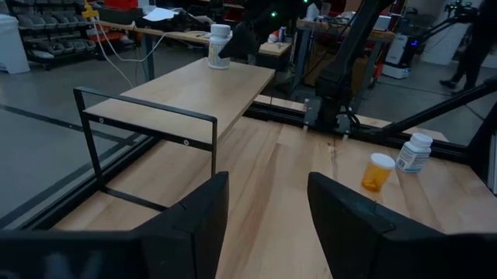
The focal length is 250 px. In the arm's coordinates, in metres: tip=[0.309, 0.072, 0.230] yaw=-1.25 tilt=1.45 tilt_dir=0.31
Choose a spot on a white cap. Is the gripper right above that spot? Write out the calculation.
White cap: at (382, 160)
Where the gripper would land: below the image
Error right in the image ~ 0.258 m
Error up in the image ~ 0.319 m
Image right, in the arm's axes = (cos(yaw), sin(yaw)) = (cos(-1.25), sin(-1.25)) = (0.315, -0.949)
Image up, in the arm's axes = (-sin(yaw), cos(yaw)) = (0.949, 0.315)
Move = error right * image right + error up * image up = 0.258 * (0.315, -0.949) + 0.319 * (0.949, 0.315) = (0.384, -0.144) m
Goal = tip + move = (0.309, 0.072) + (0.384, -0.144) = (0.693, -0.072) m
Length of the move = sqrt(0.384**2 + (-0.144)**2) = 0.410 m
Lined up (within 0.02 m)? 0.410 >= 0.02, so no
